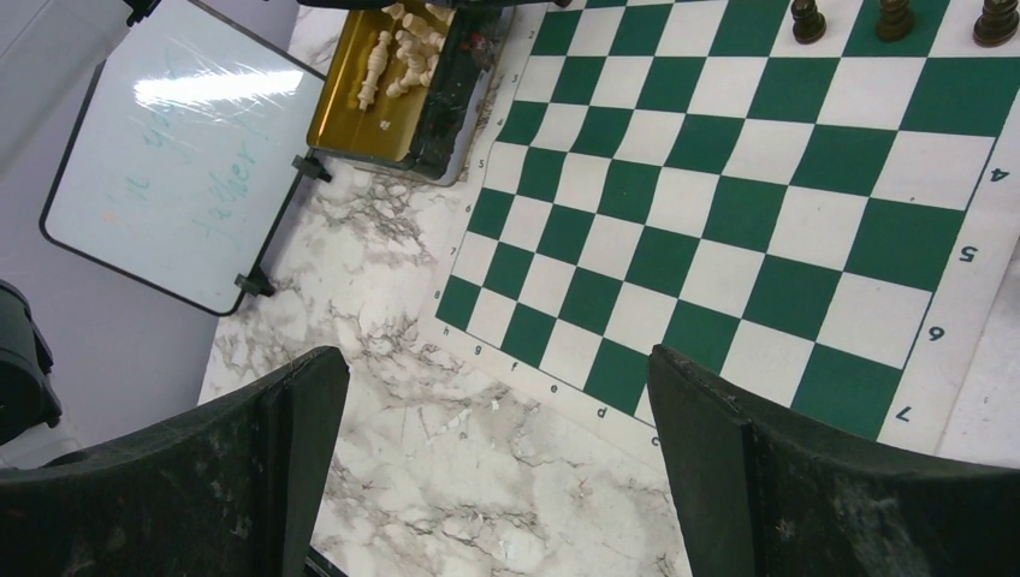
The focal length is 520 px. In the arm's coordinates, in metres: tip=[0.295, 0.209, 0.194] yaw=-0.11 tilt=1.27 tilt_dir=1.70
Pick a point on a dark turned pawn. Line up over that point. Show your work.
Dark turned pawn: at (894, 27)
Where the gripper would land: (704, 403)
Gap right in the picture ≈ 0.120 m
Gap up in the picture ≈ 0.172 m
Picture right, in the arm's axes = (cos(yaw), sin(yaw)) = (cos(-0.11), sin(-0.11)) = (0.994, -0.110)
Picture up, in the arm's axes = (-sin(yaw), cos(yaw)) = (0.110, 0.994)
Move = gap right * picture right + gap up * picture up = 0.120 * (0.994, -0.110) + 0.172 * (0.110, 0.994) = (0.138, 0.158) m
Goal = tip + move = (0.295, 0.209) + (0.138, 0.158) = (0.433, 0.367) m
Length of the move = sqrt(0.138^2 + 0.158^2) = 0.210 m
Already lined up (within 0.02 m)? 0.210 >= 0.02, so no
